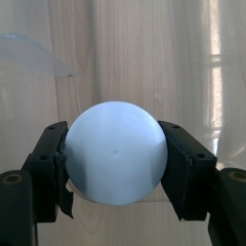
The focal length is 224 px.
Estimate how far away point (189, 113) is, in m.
0.147
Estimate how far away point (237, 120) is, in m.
0.145
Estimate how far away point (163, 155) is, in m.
0.082
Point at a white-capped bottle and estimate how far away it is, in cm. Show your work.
Position in the image: (115, 158)
Opposite edges: (116, 102), (116, 205)
Apparent size = 205 - 102 = 103 px
Physical size ≈ 3.8 cm
Depth = focal length · physical size / apparent size = 224 · 3.8 / 103 = 8.3 cm
